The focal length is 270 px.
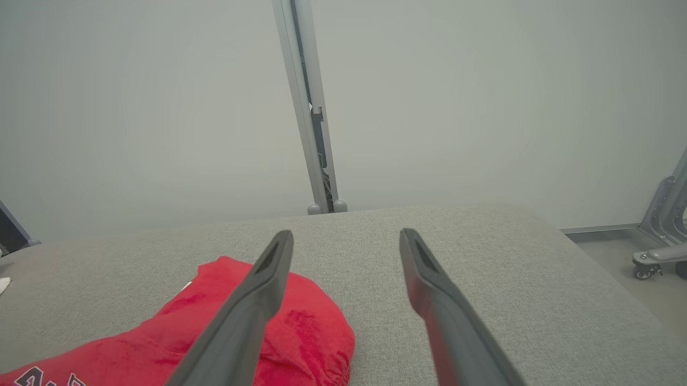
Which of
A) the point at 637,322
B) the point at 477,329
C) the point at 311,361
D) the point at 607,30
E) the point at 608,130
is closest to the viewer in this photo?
the point at 477,329

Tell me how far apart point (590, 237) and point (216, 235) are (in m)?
1.039

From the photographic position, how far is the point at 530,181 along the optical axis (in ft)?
2.356

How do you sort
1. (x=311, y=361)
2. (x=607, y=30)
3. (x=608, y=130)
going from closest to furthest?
1. (x=311, y=361)
2. (x=607, y=30)
3. (x=608, y=130)

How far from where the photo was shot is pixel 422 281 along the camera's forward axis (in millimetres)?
83

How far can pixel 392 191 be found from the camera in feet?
2.478

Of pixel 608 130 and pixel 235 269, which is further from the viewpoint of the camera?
pixel 608 130

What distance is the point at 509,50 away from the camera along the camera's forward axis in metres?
0.573

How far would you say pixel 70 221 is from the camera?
0.807 metres

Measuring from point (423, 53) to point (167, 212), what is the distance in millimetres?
813

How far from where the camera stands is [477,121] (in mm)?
650

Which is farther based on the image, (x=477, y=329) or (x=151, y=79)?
(x=151, y=79)

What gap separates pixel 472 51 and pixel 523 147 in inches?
10.99

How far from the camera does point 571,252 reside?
33.5 centimetres

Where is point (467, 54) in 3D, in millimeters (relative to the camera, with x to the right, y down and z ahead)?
(276, -309, 583)

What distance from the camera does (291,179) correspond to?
738 mm

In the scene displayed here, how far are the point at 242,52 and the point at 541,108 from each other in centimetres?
70.8

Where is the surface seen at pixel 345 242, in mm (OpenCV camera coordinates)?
(4, 69, 384)

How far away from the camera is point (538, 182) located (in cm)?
71.7

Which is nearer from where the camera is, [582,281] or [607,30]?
[582,281]

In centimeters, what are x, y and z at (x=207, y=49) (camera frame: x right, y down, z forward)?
(-30.1, -32.6, 58.7)

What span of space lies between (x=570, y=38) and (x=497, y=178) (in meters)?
0.346

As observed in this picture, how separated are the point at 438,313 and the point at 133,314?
14.34 inches
